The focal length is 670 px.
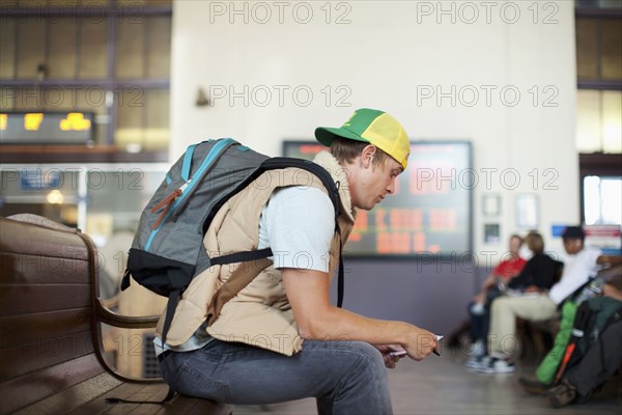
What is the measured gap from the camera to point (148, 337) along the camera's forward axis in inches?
135

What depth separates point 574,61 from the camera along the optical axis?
695 centimetres

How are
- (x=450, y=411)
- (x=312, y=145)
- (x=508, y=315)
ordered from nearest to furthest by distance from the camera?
(x=450, y=411), (x=508, y=315), (x=312, y=145)

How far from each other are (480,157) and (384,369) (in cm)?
578

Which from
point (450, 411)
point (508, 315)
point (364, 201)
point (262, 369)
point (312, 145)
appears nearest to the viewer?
point (262, 369)

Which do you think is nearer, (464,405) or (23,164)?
(464,405)

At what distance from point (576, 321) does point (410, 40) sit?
3.82m

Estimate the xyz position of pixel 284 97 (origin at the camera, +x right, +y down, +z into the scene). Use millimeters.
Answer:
(-278, -1163, 7012)

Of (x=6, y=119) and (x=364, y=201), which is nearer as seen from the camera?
(x=364, y=201)

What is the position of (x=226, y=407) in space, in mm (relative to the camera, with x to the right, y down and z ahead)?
(-206, 488, 1627)

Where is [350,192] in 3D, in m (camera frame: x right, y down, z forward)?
(0.10, -0.04, 1.65)

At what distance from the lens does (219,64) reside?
23.0 feet

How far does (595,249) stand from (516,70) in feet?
8.02

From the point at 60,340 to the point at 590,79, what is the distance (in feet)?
21.8

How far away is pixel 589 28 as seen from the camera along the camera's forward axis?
7.06 metres

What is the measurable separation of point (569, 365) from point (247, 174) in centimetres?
338

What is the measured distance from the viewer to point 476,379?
4840 mm

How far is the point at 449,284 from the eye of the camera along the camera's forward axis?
22.2ft

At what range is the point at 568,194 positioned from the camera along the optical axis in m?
6.74

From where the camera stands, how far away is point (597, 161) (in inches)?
269

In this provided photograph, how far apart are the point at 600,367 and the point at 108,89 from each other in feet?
17.7

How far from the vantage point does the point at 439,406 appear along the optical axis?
12.5 ft

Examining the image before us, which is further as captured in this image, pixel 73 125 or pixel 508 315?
pixel 73 125
